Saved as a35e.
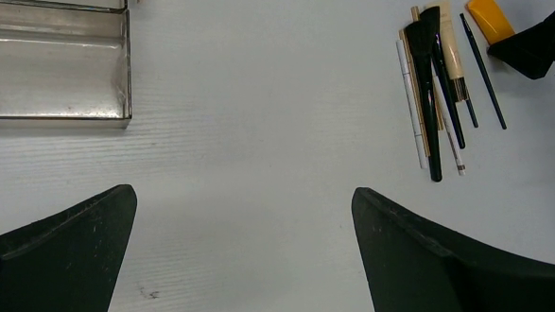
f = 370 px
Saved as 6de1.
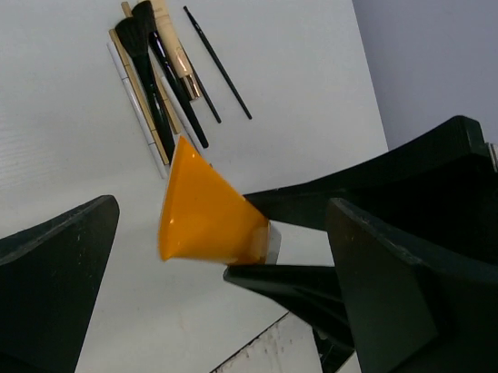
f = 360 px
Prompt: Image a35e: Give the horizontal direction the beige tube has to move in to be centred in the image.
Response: Left.

